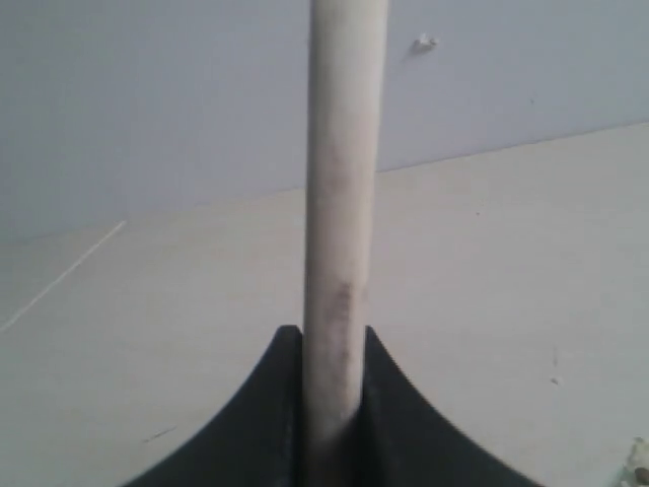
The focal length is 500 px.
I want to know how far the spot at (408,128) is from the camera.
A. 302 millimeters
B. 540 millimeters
B.

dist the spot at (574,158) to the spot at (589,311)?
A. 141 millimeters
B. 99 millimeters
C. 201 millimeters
C.

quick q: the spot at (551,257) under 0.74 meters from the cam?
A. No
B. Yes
B.

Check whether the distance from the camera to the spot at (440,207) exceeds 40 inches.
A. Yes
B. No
B.

